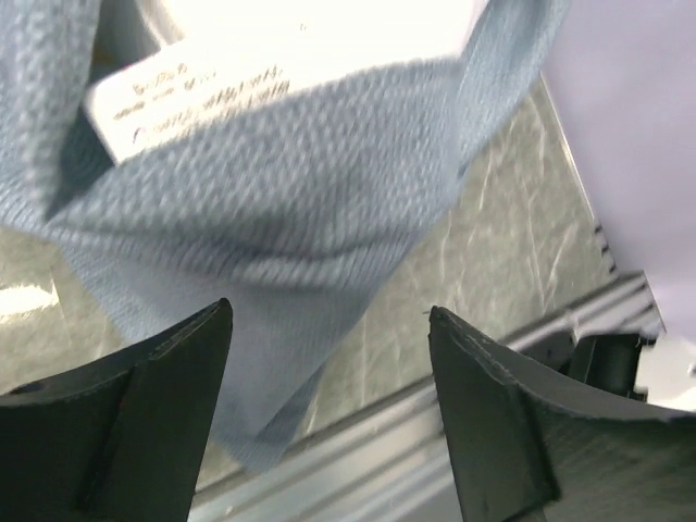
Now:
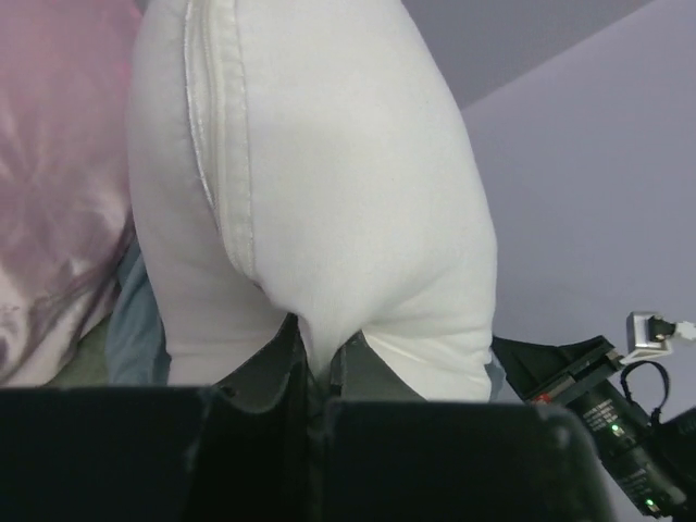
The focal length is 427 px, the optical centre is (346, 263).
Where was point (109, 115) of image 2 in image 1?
out of view
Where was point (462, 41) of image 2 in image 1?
out of view
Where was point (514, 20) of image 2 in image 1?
out of view
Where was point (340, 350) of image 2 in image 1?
on the gripper
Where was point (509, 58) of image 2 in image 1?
out of view
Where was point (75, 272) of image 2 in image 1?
out of view
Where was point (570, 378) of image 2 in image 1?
out of view
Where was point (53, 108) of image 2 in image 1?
out of view
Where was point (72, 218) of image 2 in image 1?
out of view
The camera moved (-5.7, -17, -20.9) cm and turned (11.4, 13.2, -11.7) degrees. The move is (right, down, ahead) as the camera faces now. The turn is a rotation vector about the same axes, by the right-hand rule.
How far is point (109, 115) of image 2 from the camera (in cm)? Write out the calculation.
Same point in image 1: out of view, so can't triangulate
Depth ≈ 34.2 cm
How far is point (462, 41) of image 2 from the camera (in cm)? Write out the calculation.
Same point in image 1: out of view, so can't triangulate
Depth ≈ 71.0 cm
